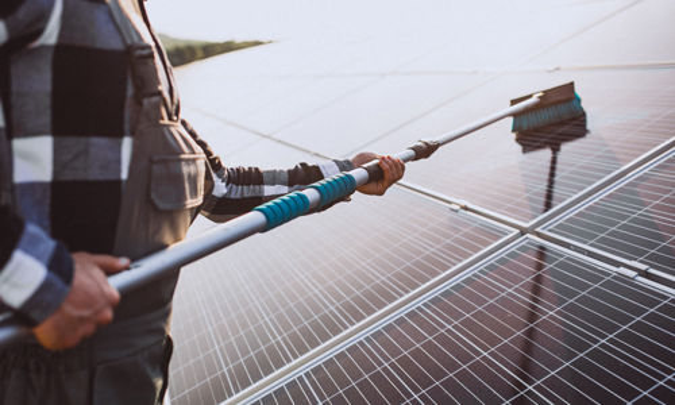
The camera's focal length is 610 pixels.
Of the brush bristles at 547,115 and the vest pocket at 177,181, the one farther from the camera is the brush bristles.
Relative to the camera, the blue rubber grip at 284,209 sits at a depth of 1.089 metres.
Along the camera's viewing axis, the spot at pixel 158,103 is 0.991 metres out.
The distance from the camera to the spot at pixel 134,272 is 0.937 metres.
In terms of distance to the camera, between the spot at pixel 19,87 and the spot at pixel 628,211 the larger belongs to the spot at pixel 628,211.
